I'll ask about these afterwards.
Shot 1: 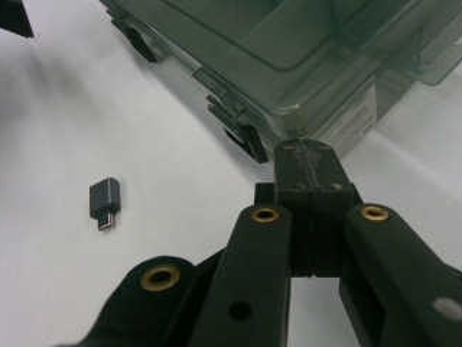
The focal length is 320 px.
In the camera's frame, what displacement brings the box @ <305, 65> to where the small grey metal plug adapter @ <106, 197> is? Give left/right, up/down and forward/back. Left: 9.6 centimeters, then down: 4.8 centimeters, then forward: 5.3 centimeters
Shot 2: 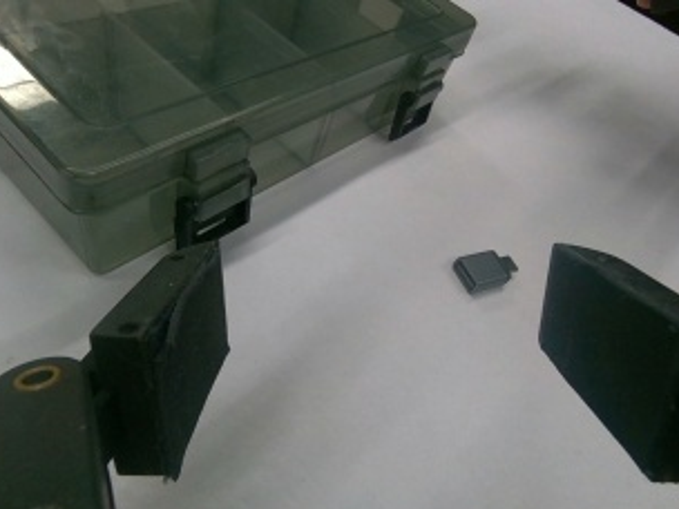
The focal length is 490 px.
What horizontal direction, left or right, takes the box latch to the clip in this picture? Right
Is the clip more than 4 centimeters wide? No
